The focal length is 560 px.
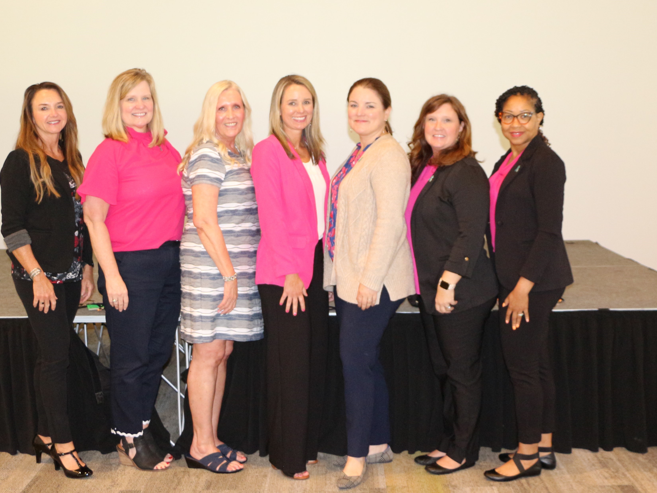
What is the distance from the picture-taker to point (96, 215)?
213cm

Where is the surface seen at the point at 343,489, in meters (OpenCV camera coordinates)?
(0.06, 0.96, 2.23)

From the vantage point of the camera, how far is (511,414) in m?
2.49

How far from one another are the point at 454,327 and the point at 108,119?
5.12 feet

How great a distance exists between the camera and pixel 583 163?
4.34 meters

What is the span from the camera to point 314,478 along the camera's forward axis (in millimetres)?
2328

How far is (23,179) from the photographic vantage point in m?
2.09

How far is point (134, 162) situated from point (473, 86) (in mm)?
2884

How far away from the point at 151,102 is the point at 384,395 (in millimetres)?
1521

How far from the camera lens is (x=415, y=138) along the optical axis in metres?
2.27

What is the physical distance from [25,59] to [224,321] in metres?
3.20

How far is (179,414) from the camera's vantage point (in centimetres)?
259

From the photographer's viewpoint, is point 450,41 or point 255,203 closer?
point 255,203

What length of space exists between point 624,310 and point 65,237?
2358mm

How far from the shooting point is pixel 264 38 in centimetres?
415

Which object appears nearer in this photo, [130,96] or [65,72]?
[130,96]

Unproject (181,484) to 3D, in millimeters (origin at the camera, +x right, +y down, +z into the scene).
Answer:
(-598, 969, 2284)

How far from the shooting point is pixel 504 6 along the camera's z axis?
4112 millimetres

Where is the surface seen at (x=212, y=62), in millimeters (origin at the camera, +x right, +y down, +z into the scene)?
(-859, -1369, 4173)

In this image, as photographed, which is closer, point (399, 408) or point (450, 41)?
point (399, 408)

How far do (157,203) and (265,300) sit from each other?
0.57 meters
